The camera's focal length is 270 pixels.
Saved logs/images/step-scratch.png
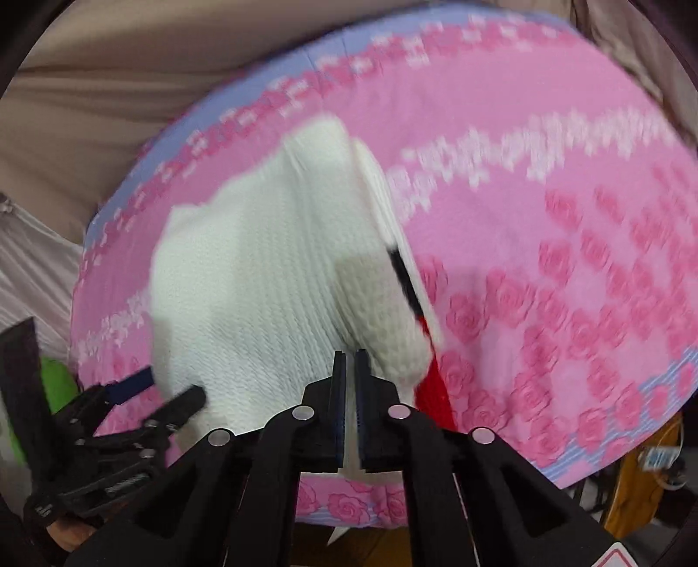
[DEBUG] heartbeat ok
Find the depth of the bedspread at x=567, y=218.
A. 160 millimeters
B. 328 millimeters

A

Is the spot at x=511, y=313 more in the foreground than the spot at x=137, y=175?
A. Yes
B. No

A

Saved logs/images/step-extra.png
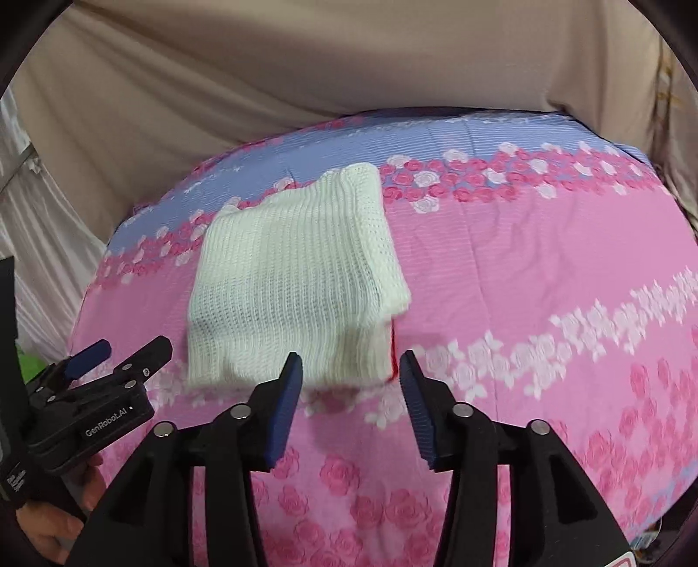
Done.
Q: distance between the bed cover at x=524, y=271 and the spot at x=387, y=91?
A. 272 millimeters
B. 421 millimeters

B

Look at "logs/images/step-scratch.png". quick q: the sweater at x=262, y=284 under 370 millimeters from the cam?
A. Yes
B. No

A

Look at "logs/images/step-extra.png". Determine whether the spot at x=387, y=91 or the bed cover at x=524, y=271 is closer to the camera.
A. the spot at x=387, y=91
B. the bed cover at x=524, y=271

B

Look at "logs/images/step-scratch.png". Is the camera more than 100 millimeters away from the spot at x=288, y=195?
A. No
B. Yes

B

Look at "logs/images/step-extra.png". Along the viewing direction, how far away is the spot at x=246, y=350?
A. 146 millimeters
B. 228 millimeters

B

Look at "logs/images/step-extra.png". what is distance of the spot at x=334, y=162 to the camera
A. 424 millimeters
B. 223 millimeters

A

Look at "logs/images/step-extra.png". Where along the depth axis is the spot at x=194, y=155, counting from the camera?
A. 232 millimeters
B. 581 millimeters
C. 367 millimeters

B

